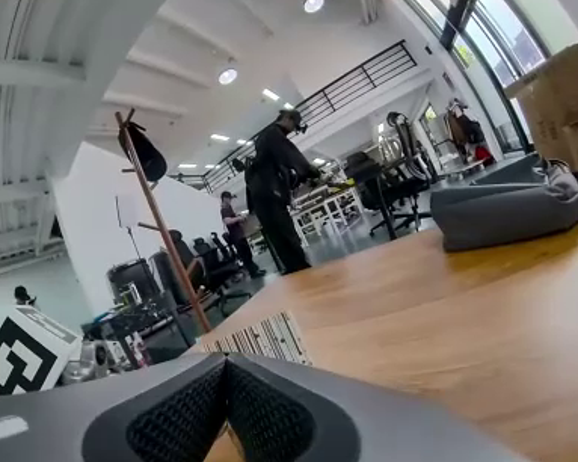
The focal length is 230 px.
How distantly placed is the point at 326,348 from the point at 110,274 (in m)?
2.93

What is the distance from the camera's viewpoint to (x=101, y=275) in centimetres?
211.5

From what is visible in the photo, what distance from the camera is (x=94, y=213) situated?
2.27 metres

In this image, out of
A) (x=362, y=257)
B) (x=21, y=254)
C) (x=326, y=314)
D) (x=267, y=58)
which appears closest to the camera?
(x=326, y=314)

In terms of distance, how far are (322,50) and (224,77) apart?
8.462 ft

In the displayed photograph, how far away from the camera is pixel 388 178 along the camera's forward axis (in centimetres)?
240.0

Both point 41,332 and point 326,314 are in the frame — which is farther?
point 326,314

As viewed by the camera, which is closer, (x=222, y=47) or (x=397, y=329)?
(x=397, y=329)

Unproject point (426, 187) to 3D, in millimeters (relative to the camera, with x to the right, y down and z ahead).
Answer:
(1358, -414, 2175)

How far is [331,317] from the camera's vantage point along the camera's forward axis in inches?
17.19

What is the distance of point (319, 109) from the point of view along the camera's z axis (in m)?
5.89

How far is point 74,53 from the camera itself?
99.5 centimetres

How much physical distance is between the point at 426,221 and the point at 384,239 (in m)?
0.50

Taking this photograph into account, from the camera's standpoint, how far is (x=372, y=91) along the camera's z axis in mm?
5155

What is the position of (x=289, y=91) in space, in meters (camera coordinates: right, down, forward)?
(0.148, -3.847, 5.854)

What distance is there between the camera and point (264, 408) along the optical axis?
71mm

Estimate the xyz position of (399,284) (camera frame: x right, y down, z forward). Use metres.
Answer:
(0.225, 0.105, 0.454)

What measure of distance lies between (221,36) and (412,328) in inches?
238.32

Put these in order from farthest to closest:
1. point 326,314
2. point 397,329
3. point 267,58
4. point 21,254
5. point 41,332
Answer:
point 267,58 → point 21,254 → point 326,314 → point 397,329 → point 41,332

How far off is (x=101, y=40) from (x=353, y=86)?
5779mm

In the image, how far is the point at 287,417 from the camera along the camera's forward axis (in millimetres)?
63

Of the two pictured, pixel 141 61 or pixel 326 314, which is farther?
pixel 141 61

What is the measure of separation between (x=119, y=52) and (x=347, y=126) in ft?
18.00
